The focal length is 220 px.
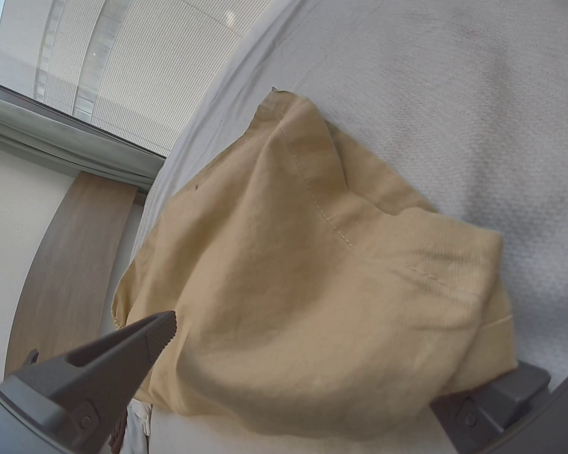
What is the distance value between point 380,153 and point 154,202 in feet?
2.834

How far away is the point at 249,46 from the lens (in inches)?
16.67

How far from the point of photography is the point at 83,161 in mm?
913

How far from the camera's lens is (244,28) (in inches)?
29.54

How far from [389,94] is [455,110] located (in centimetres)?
4.0

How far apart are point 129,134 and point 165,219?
4.159 feet

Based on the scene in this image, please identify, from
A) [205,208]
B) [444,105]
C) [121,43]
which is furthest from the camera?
[121,43]

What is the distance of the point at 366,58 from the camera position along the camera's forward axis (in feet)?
0.384

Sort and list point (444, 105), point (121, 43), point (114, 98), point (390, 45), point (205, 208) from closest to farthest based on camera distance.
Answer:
point (444, 105) < point (390, 45) < point (205, 208) < point (121, 43) < point (114, 98)

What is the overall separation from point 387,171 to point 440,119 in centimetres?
3.3

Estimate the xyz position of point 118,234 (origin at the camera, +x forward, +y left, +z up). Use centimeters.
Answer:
(98.5, 88.2, -6.0)

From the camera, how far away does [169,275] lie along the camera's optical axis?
17.3 cm

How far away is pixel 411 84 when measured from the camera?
88 millimetres

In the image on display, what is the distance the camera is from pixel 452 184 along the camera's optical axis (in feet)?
0.220

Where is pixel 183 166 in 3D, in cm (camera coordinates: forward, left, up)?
(49.1, 24.7, 14.6)

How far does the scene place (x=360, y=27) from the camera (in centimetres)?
12.9

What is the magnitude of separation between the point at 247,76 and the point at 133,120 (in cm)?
109.6

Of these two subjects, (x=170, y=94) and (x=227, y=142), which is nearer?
(x=227, y=142)

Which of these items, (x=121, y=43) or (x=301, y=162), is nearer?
(x=301, y=162)

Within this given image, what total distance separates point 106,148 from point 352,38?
1.332m

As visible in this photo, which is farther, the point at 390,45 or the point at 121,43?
the point at 121,43

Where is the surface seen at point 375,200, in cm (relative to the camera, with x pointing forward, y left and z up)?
(9.0, -4.0, 1.1)

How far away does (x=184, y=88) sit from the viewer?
0.927 metres
